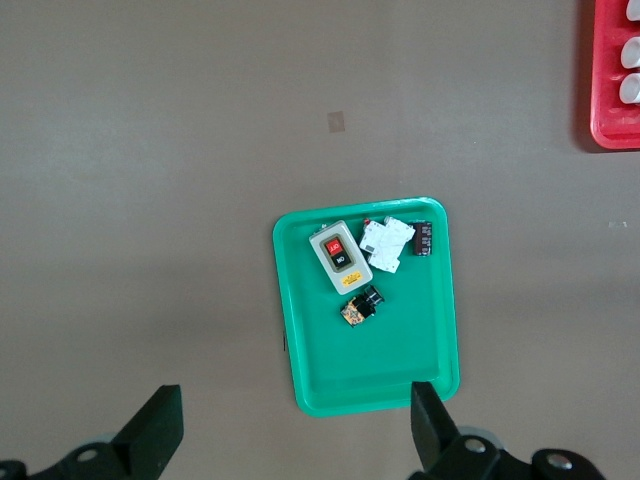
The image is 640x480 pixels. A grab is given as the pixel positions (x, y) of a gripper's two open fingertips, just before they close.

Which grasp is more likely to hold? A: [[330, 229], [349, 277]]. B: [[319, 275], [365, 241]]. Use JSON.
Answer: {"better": "B", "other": "too_narrow"}

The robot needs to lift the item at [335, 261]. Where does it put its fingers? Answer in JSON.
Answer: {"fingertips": [[317, 265], [363, 241]]}

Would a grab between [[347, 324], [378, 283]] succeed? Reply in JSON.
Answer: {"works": true}

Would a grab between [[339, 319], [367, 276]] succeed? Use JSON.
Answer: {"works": false, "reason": "slips"}

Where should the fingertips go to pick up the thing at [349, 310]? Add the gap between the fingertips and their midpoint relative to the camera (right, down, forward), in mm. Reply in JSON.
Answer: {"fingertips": [[335, 301], [385, 306]], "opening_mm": 80, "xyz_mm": [59, 94, 617]}

